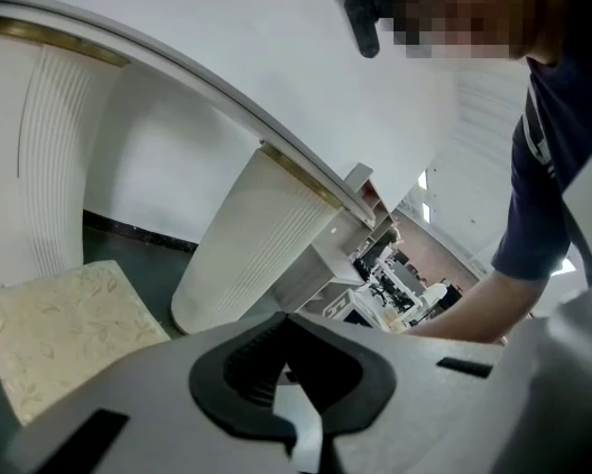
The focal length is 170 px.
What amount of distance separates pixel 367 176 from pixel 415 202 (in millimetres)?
4582

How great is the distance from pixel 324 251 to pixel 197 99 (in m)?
1.067

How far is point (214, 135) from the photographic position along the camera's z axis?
57.7 centimetres

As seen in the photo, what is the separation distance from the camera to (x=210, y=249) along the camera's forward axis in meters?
0.455

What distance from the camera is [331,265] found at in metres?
1.029

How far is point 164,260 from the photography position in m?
0.708

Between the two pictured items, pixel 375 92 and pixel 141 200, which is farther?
pixel 375 92

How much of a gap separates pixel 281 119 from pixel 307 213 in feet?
1.804

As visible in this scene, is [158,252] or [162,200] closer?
[162,200]

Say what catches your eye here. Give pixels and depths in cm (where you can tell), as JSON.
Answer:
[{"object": "cushioned seat", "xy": [63, 330]}, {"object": "ribbed white column", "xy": [255, 243], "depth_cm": 42.9}]

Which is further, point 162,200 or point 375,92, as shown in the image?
point 375,92

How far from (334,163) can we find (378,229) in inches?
37.76

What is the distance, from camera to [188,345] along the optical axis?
0.065 m

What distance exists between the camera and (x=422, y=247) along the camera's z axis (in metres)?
4.510

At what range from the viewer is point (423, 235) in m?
4.522

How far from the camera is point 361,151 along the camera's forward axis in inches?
40.00

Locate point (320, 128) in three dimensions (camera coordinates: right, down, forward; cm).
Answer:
(12.8, -55.9, 77.7)

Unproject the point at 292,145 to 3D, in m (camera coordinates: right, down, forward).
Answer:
(-0.005, -0.126, 0.214)
